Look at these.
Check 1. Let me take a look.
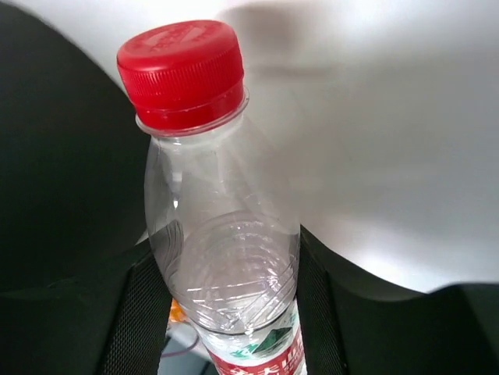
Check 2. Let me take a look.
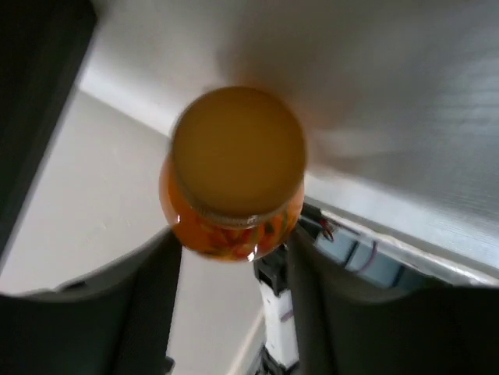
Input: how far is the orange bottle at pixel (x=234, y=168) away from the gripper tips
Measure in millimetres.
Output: 62 mm
